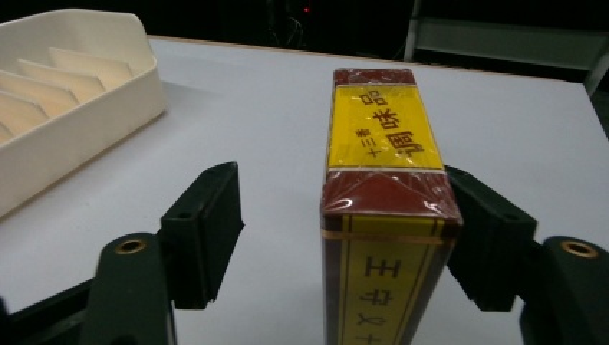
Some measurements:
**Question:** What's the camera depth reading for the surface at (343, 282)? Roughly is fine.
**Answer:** Approximately 69 mm

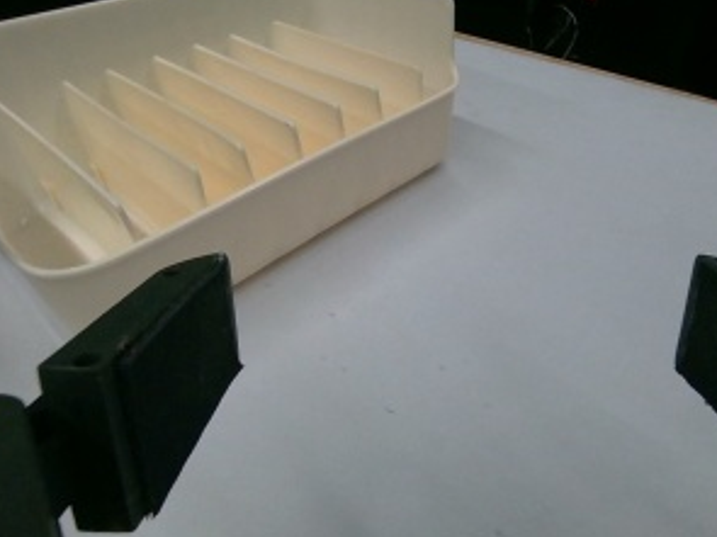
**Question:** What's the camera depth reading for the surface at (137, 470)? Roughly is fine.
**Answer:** Approximately 70 mm

